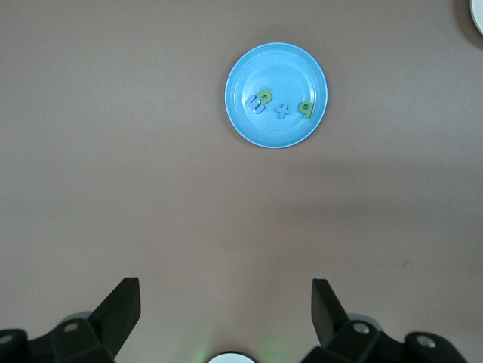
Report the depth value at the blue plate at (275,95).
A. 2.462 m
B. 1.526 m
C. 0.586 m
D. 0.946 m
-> C
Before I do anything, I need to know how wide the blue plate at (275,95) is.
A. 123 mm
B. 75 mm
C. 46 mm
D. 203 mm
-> D
